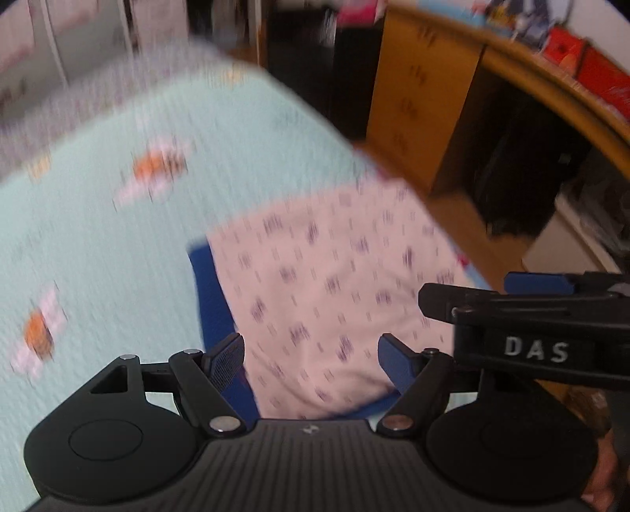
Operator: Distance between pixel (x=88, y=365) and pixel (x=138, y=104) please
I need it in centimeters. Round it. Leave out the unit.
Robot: 62
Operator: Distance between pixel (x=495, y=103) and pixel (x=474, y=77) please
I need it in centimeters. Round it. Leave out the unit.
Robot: 16
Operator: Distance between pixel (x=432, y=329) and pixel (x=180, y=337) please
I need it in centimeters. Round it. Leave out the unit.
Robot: 24
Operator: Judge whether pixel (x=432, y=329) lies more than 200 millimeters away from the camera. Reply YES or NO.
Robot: YES
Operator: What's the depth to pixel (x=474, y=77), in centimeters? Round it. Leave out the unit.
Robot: 61
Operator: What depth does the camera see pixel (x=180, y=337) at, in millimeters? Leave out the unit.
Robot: 258
